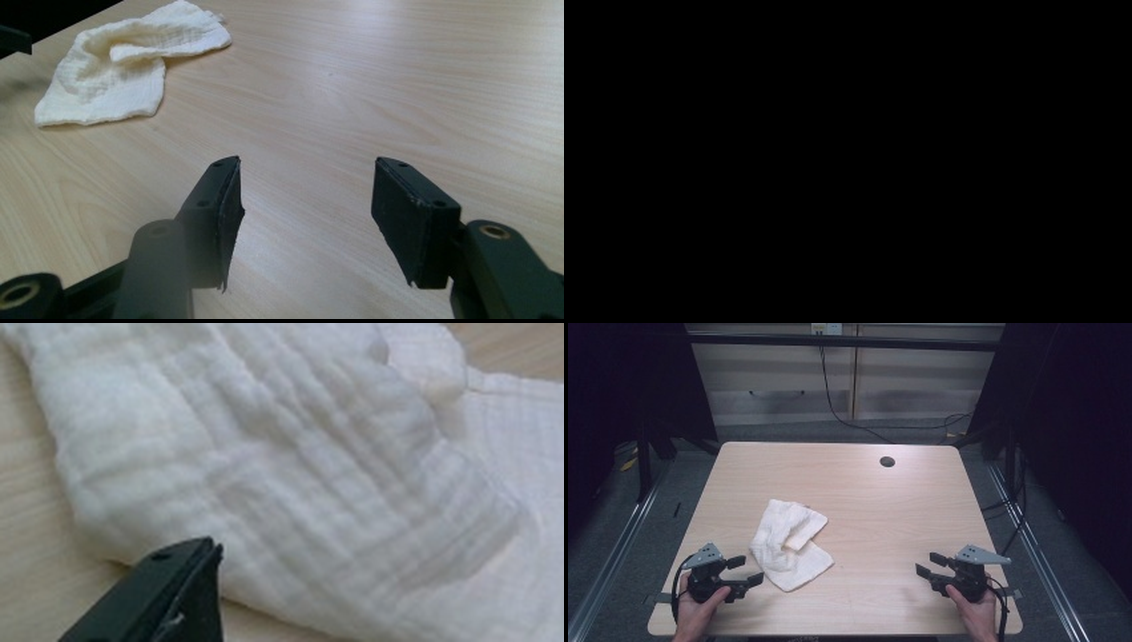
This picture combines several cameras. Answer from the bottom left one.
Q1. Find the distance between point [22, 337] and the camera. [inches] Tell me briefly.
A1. Point [22, 337] appears at a camera distance of 7 inches.

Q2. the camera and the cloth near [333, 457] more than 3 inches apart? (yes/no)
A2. yes

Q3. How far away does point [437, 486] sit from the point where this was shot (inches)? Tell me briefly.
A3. The z-distance from the camera to point [437, 486] is 6 inches.

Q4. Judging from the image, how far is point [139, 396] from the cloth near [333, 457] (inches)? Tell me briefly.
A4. Point [139, 396] and the cloth near [333, 457] sit about 2 inches from each other.

